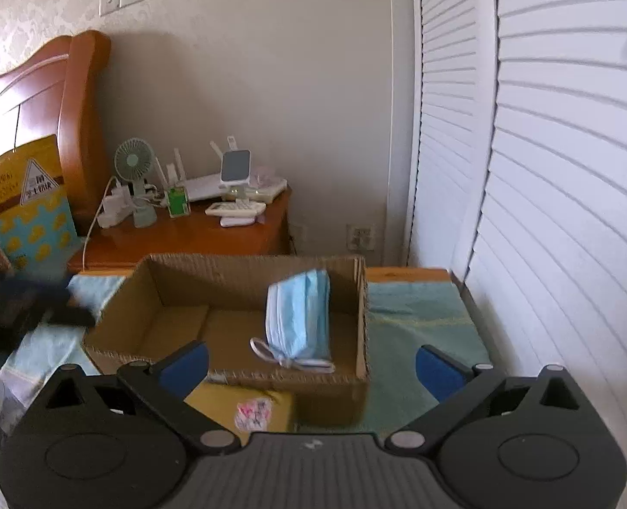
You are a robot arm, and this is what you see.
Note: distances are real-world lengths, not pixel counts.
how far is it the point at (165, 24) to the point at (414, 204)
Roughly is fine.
86 centimeters
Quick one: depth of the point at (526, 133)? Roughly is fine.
22 centimeters
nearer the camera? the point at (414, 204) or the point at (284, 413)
The point at (284, 413)
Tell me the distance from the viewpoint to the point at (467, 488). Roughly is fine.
4 centimeters
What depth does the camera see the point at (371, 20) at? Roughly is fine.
65 centimeters
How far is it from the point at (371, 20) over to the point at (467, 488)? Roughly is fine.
89 centimeters
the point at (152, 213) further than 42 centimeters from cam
Yes
